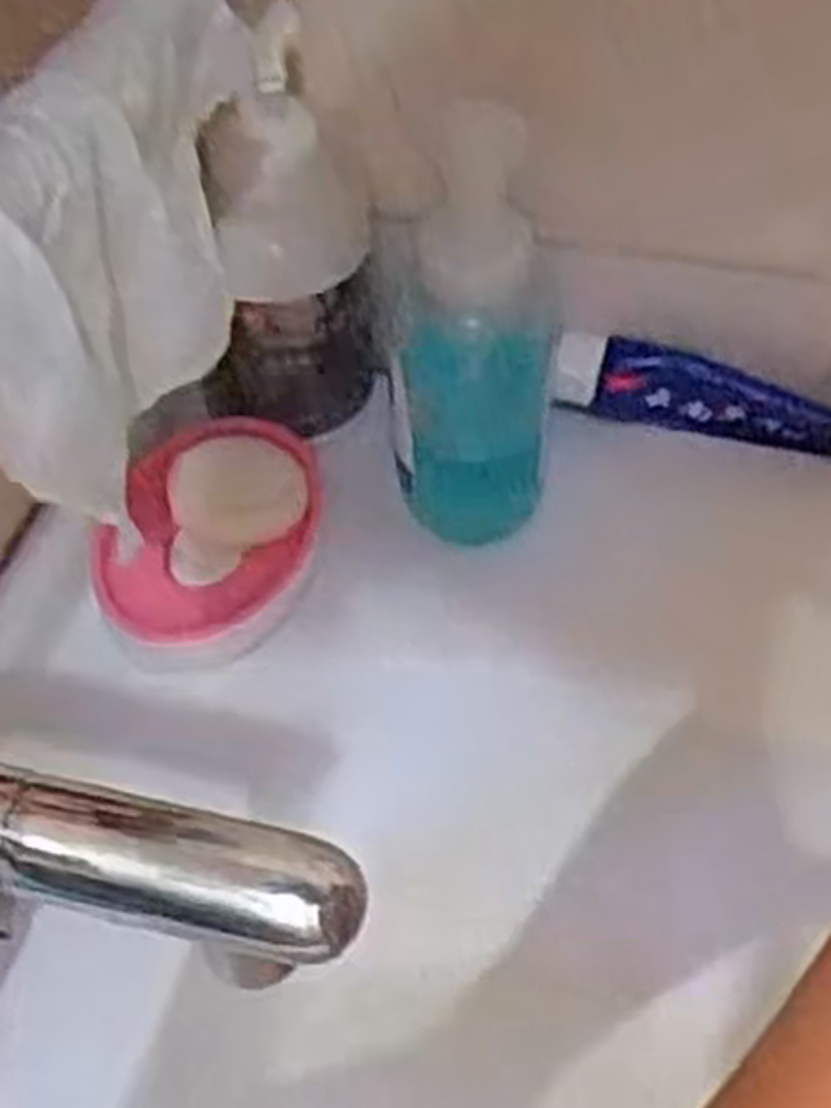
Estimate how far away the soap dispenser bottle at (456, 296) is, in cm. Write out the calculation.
Endpoints: (448, 110), (501, 541)
Real span: about 17.4 cm
Span in pixels = sqrt((501 - 448)^2 + (541 - 110)^2) = 434 px
Focal length: about 1460 px
Distance from the camera = focal length * real span / span in pixels = 1460 * 17.4 / 434 = 58.5 cm
